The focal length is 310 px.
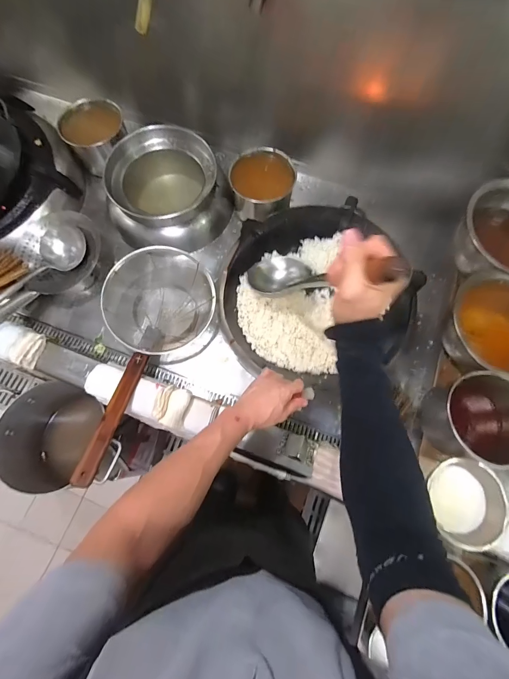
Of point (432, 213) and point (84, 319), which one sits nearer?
point (84, 319)

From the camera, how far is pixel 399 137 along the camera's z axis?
3.563 feet

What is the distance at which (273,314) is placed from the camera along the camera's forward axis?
2.553 feet

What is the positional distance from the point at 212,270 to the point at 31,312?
539 mm

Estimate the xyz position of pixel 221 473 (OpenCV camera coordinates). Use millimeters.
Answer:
(-146, 596, 1369)

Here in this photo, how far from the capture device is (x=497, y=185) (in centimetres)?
76.8

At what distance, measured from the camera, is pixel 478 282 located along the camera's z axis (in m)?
0.74

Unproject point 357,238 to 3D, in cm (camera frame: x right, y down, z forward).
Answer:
(11.4, -11.3, 34.3)

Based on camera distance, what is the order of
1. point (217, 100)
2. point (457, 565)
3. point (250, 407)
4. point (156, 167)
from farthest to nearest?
point (217, 100), point (156, 167), point (457, 565), point (250, 407)

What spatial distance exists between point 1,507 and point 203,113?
6.009ft

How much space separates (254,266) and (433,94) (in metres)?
0.91

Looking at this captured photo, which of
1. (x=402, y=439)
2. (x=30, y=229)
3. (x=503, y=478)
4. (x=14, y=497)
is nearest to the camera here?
(x=402, y=439)

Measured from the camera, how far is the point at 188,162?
3.323 feet

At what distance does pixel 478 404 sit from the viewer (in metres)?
0.77

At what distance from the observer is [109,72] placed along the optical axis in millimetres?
1086

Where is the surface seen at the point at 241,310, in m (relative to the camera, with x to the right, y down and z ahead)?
(-0.032, -0.072, 0.763)

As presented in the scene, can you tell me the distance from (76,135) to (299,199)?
70.9 cm

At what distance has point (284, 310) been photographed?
0.79 m

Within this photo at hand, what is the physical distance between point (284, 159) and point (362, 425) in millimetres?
795

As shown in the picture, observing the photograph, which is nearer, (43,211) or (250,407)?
(250,407)

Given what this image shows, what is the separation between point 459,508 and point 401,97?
1250 mm

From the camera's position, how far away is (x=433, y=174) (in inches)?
41.88

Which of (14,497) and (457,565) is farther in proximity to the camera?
(14,497)
